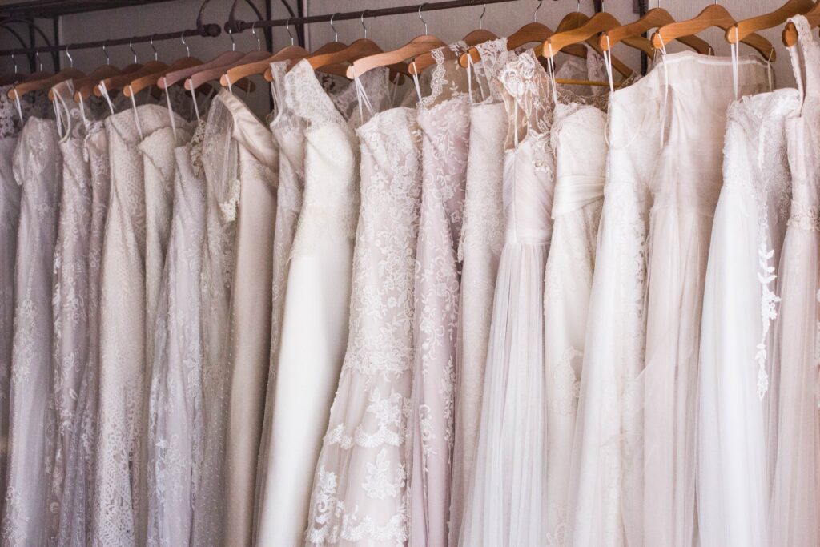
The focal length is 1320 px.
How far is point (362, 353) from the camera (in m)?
3.350
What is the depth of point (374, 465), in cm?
328.0
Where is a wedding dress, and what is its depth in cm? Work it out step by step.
Pixel: (69, 301)
Edge pixels: (53, 540), (72, 88)
Size in the image = √((72 − 53)² + (540 − 88)²) = 452 px
Real size ≈ 131.7 cm
Distance from the camera = focal length × real size / size in the image = 1320 × 131.7 / 452 = 384.6 cm
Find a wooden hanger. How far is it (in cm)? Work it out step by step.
Pixel: (591, 32)
Edge pixels: (547, 38), (646, 38)
Size in the image = 646 − 547 = 99 px
Real size ≈ 24.5 cm
Distance from the camera = focal length × real size / size in the image = 1320 × 24.5 / 99 = 326.7 cm
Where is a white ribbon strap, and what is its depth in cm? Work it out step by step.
Pixel: (552, 72)
Edge pixels: (548, 40), (556, 103)
Size in the image = √((556 − 548)² + (103 − 40)²) = 64 px
Real size ≈ 15.7 cm
Distance from the camera = focal length × real size / size in the image = 1320 × 15.7 / 64 = 323.8 cm
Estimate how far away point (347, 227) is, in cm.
349.8
